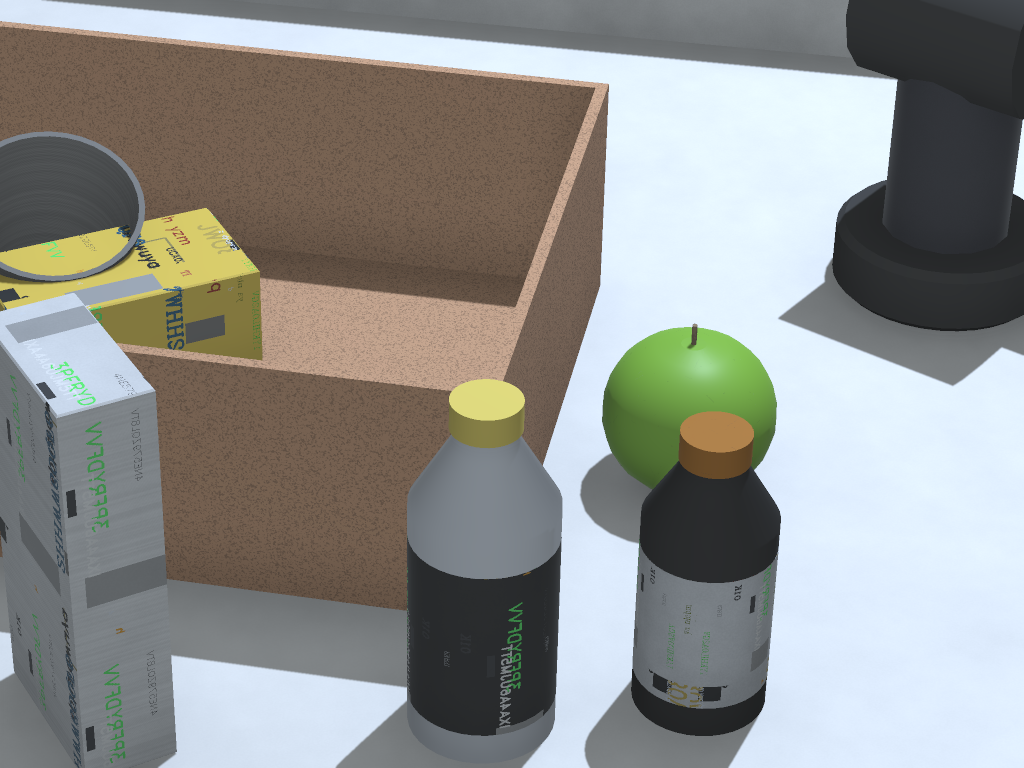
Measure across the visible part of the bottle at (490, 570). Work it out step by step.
True size ~ 6.2 cm
Edges: (407, 570), (560, 570)
Size in pixels = 560 - 407 = 153 px
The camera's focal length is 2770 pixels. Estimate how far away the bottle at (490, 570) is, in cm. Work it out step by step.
Distance from the camera = focal length * true size / size in pixels = 2770 * 6.2 / 153 = 112.2 cm
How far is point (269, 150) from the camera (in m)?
1.470
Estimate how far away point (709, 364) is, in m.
1.280
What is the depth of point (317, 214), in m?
1.485
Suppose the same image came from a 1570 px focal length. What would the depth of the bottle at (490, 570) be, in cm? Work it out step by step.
Distance from the camera = focal length * true size / size in pixels = 1570 * 6.2 / 153 = 63.6 cm
